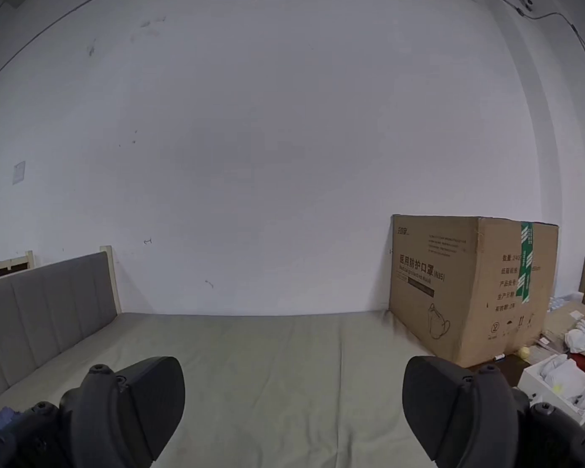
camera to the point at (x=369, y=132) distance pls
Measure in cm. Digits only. 109.5
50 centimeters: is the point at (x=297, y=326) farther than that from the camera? Yes
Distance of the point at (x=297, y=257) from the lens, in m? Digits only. 1.133
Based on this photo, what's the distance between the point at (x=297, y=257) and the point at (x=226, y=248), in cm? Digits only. 34.2
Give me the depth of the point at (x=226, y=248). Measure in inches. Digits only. 44.0
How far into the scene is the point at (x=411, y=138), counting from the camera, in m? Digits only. 1.099
